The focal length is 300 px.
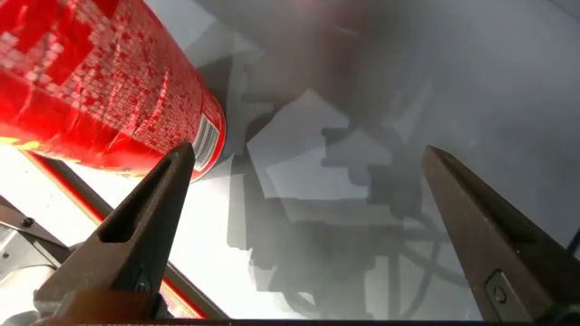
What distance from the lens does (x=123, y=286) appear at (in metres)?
0.068

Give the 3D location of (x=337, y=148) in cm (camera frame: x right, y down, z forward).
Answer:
(3.2, -0.9, 18.9)

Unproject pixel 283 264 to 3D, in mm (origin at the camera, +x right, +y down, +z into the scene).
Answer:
(-3, 60, 173)

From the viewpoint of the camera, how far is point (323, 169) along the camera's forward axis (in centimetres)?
18.5

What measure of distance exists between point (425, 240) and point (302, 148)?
0.092 meters

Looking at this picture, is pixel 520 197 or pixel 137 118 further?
pixel 520 197

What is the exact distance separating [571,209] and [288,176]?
17.3 centimetres

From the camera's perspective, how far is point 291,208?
7.09 inches

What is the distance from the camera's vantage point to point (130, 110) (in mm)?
98

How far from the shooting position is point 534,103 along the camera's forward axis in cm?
19.5

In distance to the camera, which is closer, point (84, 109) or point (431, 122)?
point (84, 109)

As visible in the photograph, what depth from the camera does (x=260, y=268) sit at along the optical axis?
174 millimetres

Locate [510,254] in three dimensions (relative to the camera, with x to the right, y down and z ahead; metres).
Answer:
(0.055, 0.023, 0.073)

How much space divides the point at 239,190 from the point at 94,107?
107 mm

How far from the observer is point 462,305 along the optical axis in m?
0.167

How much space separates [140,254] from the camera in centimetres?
7.6

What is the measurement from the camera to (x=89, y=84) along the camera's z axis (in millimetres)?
82

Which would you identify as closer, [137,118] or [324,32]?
[137,118]

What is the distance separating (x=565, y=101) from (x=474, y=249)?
0.593ft

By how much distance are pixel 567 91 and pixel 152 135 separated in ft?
0.839

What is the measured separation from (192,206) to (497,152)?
0.197 meters
